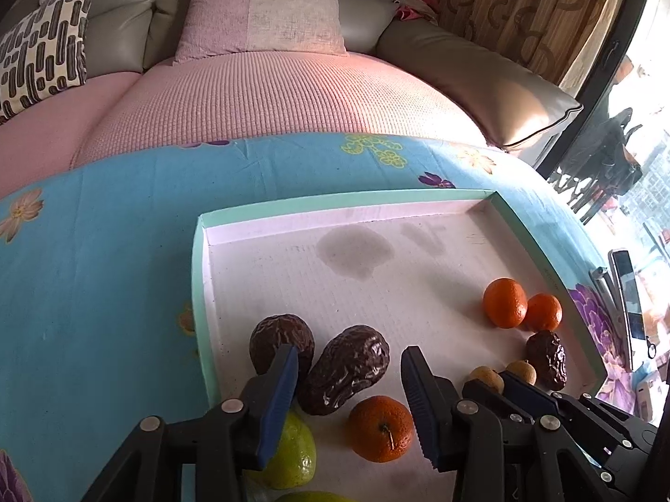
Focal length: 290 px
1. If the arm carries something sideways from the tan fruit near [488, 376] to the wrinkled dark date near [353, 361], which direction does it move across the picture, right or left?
left
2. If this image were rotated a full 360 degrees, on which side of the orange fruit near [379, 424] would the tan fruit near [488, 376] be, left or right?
right
